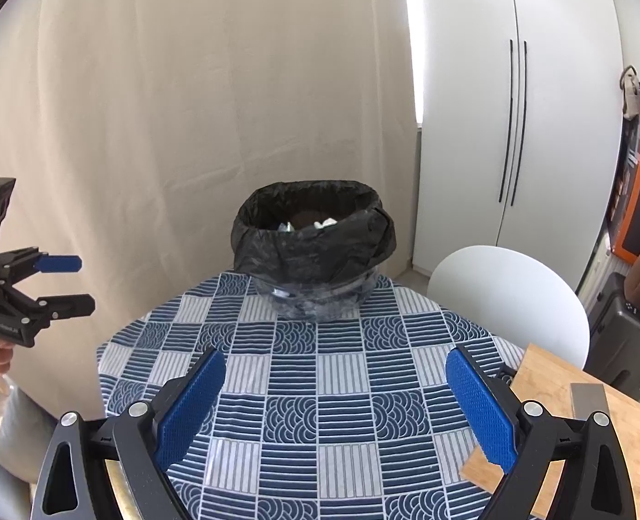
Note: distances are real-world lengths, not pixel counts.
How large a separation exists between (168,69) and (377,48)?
2.642 feet

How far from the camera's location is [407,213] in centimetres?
149.3

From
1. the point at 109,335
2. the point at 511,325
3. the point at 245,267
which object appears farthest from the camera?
the point at 109,335

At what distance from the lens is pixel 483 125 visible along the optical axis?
1.02 m

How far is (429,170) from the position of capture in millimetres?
1358

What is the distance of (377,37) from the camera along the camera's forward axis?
864 mm

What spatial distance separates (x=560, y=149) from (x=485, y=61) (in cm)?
49.7

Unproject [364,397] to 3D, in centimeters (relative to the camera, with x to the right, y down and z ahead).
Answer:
(6.0, 18.7, 35.0)

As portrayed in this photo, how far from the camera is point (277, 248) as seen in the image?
37.5cm

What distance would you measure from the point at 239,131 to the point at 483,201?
112.9cm

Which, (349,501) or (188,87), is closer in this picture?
(349,501)

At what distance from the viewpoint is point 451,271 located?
567 mm

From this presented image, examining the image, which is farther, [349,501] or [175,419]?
[349,501]

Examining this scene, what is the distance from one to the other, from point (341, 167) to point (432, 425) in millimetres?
925

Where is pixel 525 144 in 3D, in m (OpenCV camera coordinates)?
(0.878, -0.512, 0.906)

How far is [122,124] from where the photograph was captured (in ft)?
1.62

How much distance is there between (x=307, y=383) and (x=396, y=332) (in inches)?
6.60

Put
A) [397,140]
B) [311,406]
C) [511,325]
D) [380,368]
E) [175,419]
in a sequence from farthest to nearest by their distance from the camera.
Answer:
[397,140], [511,325], [380,368], [311,406], [175,419]

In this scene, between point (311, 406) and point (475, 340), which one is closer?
point (311, 406)

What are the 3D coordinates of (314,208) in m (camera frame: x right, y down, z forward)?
(-0.012, -0.106, 0.578)

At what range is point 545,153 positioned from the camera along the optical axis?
0.85 metres

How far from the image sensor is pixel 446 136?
1.20 meters

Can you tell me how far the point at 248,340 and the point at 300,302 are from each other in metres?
0.12
